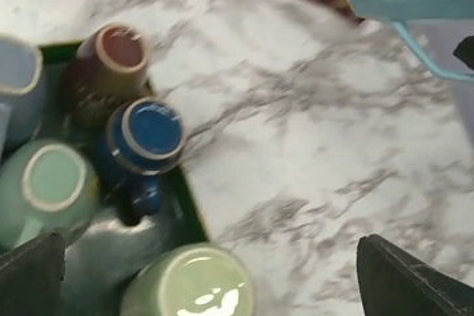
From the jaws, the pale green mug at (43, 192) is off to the left as seen in the photo.
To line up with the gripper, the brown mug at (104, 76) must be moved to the right in this image.
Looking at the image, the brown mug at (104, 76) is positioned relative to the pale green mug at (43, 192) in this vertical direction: up.
